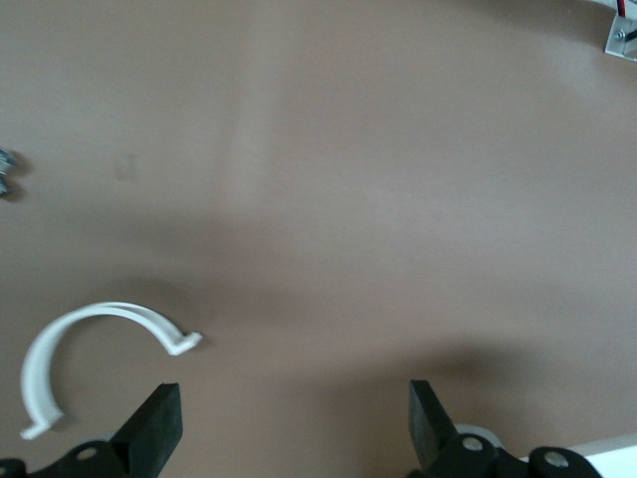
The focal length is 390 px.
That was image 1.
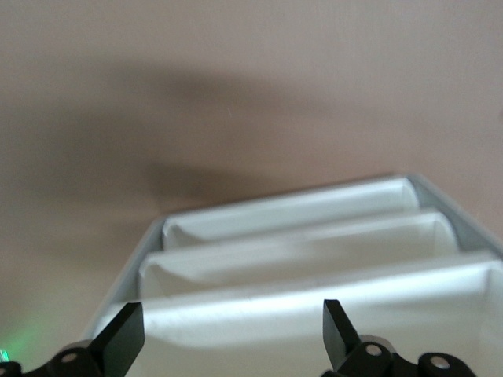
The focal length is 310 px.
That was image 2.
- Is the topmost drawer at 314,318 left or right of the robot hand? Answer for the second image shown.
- Right
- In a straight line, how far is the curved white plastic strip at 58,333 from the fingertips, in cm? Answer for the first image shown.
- 35.9 centimeters
